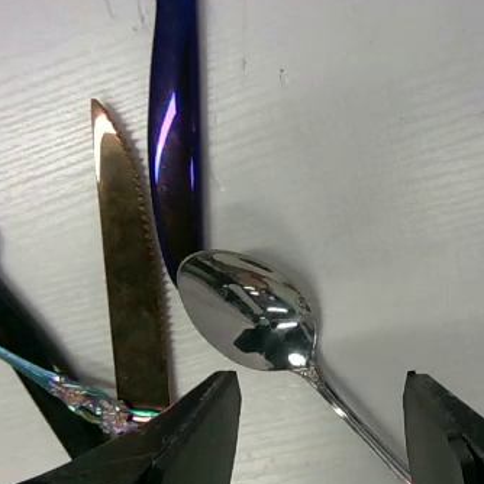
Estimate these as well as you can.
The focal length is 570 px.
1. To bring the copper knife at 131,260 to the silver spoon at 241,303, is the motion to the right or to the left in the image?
Right.
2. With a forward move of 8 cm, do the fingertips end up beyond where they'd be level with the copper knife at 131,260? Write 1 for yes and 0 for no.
1
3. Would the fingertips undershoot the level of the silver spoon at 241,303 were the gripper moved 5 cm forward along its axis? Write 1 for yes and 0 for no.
0
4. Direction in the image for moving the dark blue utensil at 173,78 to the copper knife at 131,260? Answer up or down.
Down.
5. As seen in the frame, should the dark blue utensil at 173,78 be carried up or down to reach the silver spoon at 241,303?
Down.
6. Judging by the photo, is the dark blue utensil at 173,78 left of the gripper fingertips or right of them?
Left.
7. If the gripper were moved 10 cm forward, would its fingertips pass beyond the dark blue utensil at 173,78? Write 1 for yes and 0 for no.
1
